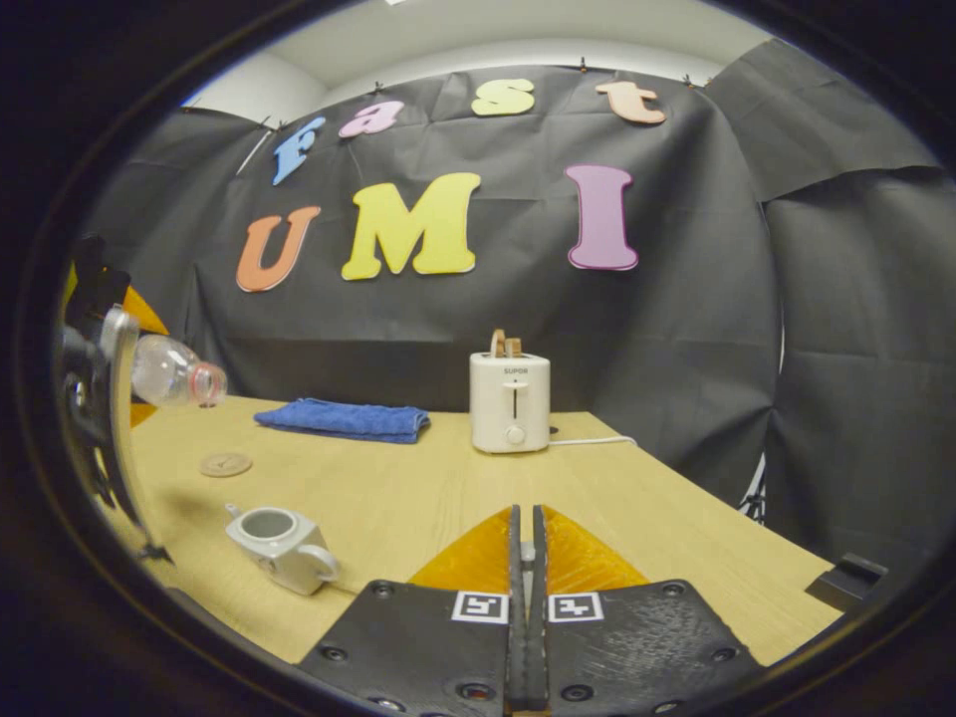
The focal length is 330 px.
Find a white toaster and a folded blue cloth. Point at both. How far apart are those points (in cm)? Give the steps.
White toaster: at (510, 401), depth ≈ 52.0 cm
Folded blue cloth: at (344, 418), depth ≈ 57.1 cm
Difference in the image plane ≈ 33.2 cm
Depth difference = 57.1 - 52.0 = 5.1 cm
Total distance = √(difference in the image plane² + depth difference²) = √(33.2² + 5.1²) = 33.6 cm
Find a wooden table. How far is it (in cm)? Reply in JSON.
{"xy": [408, 498], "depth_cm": 35.1}
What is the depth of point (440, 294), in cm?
71.9
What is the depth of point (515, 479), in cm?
42.9
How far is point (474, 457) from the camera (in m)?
0.511
